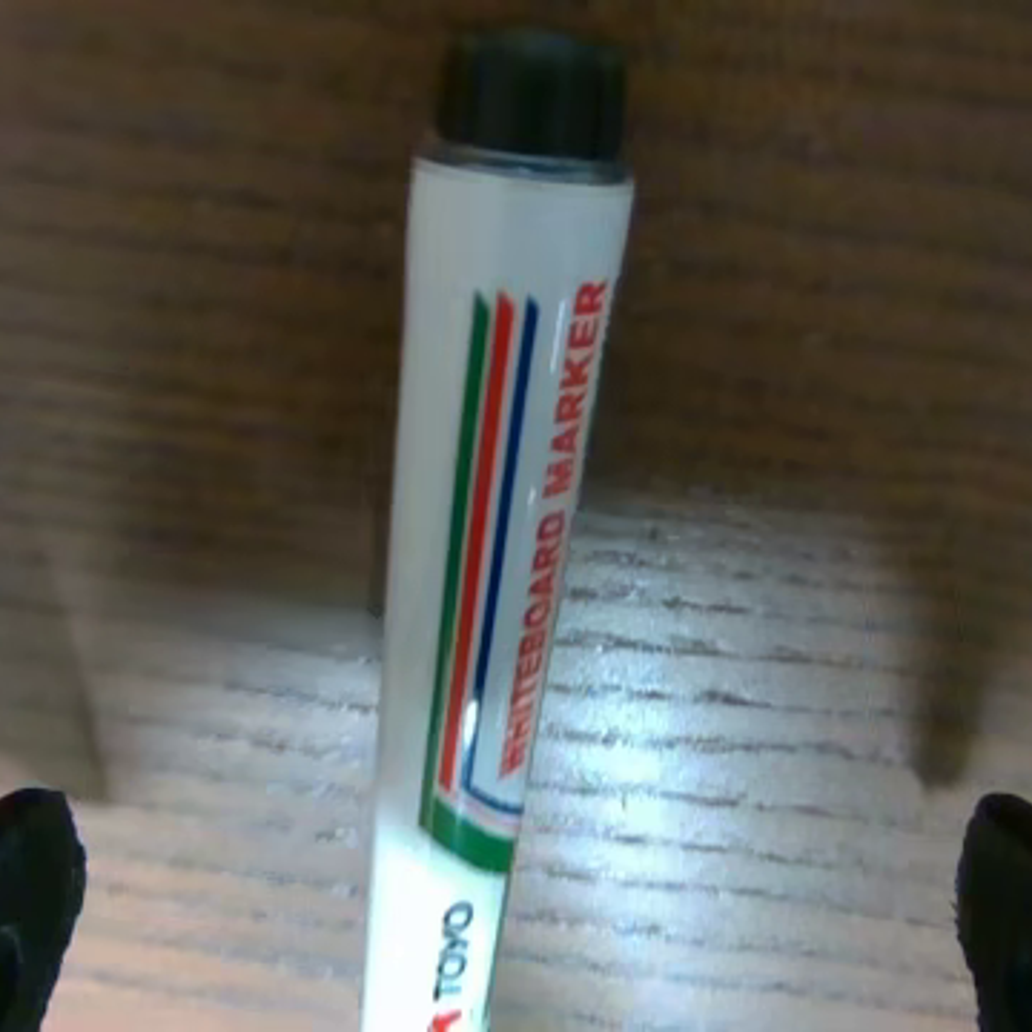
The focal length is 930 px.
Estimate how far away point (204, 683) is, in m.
0.097
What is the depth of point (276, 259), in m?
0.078
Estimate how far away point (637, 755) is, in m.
0.101
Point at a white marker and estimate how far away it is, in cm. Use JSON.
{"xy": [517, 216], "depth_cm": 6.3}
